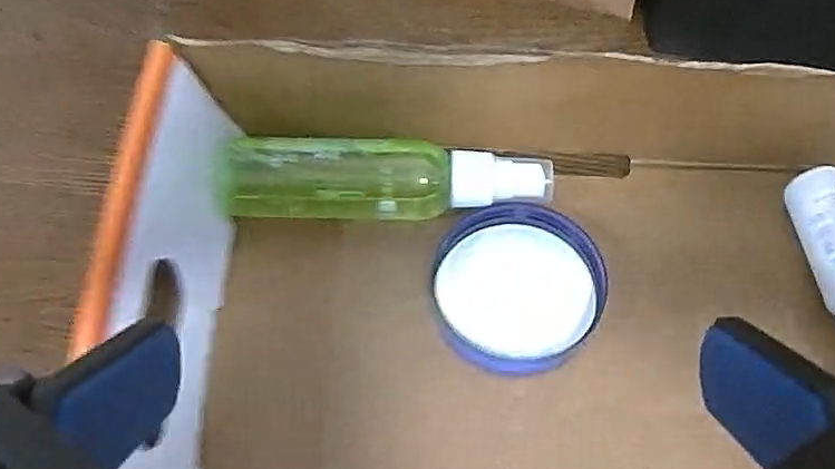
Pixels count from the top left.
**If you extend the line from the blue-rimmed round lid at (518, 291) through the green spray bottle at (338, 179) beyond the green spray bottle at (338, 179), does it keep heading right or left horizontally?**
left

**Which of the blue-rimmed round lid at (518, 291) or the green spray bottle at (338, 179) could be slid left, as the camera sees it, without getting any closer to the other?**
the green spray bottle

